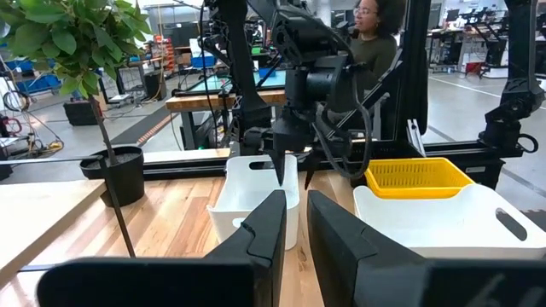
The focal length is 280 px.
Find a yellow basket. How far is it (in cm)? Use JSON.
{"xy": [403, 178], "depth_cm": 53.9}
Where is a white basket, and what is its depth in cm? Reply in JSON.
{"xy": [251, 183], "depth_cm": 56.7}
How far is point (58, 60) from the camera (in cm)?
40.9
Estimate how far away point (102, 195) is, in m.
0.586
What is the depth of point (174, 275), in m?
0.034
